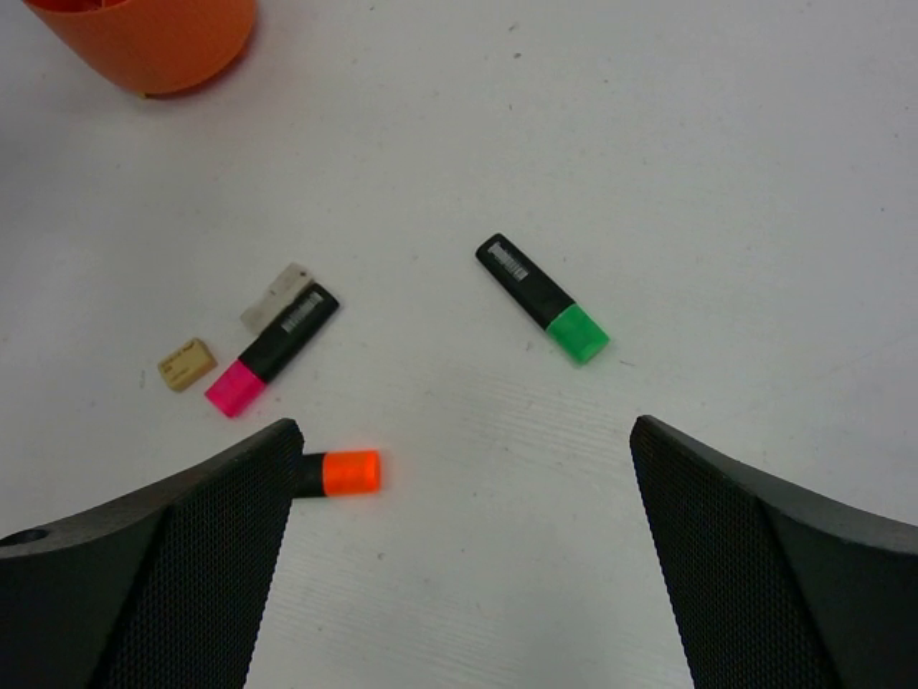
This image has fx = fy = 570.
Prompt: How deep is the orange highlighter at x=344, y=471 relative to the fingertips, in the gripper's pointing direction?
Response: about 8.2 cm

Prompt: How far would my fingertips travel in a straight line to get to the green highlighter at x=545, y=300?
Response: about 22.2 cm

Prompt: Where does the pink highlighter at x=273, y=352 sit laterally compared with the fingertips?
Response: left by 12.8 cm

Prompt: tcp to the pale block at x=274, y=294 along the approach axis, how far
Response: about 19.5 cm

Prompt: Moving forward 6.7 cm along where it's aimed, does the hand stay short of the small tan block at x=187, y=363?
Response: yes

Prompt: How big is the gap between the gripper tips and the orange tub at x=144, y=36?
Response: about 39.8 cm

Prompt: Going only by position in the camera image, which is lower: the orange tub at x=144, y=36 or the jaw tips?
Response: the jaw tips

